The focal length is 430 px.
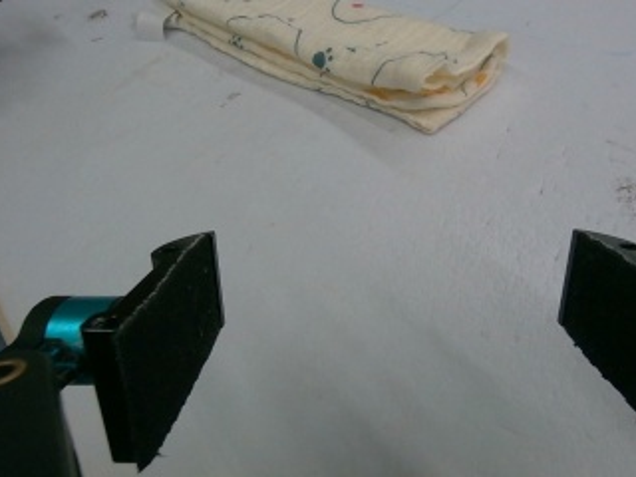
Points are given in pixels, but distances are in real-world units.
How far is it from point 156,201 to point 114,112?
0.11 metres

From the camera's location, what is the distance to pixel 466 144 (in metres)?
0.20

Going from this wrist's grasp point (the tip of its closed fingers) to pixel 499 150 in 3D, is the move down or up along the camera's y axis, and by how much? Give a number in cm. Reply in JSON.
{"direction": "up", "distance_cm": 4.7}

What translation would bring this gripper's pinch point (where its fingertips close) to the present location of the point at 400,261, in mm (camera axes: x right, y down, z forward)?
(17, 3, 57)

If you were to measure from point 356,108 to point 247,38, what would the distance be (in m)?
0.10

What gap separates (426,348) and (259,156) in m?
0.14

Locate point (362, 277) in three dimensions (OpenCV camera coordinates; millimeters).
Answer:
(18, 15, 169)

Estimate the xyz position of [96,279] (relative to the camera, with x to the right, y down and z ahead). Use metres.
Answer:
(-0.100, 0.018, 0.202)

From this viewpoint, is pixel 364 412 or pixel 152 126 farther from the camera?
pixel 152 126

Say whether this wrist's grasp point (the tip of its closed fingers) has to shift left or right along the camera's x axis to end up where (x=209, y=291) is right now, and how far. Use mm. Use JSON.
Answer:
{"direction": "left", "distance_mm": 40}

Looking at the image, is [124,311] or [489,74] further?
[489,74]

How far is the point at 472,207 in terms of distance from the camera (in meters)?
0.18

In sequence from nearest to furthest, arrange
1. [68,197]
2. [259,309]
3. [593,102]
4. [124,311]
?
[124,311], [259,309], [593,102], [68,197]

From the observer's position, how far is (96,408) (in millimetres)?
162

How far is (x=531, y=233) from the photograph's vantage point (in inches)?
6.38

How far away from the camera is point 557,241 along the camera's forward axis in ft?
0.52

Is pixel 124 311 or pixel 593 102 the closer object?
pixel 124 311

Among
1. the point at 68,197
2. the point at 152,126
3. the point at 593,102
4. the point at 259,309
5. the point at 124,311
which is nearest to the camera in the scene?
the point at 124,311

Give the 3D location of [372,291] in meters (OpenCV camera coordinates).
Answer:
(0.021, 0.020, 0.163)

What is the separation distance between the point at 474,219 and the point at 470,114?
69mm

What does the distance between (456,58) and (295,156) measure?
91 mm

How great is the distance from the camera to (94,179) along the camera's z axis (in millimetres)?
250

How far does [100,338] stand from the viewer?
0.07 m

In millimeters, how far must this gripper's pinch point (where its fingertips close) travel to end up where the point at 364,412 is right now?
55

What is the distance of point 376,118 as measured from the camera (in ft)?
0.75

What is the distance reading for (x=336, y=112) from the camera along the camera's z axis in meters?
0.24

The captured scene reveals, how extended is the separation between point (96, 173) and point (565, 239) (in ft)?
0.80
